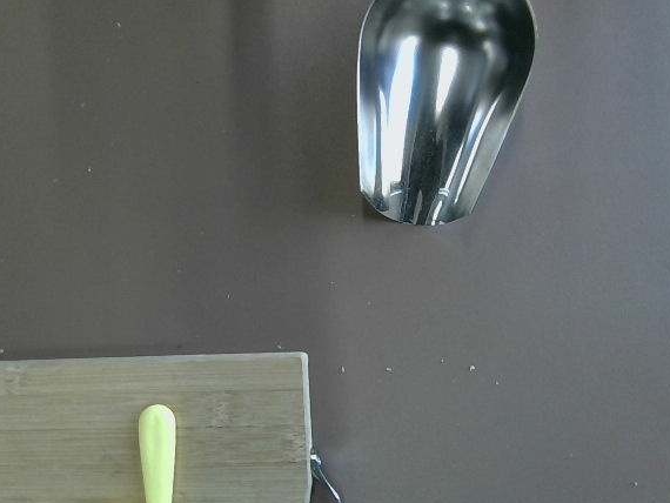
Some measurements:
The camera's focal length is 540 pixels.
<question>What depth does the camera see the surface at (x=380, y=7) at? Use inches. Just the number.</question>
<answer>11.8</answer>
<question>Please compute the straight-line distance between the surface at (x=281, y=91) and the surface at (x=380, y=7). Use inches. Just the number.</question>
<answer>3.2</answer>
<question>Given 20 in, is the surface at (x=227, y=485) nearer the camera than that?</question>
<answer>Yes.</answer>
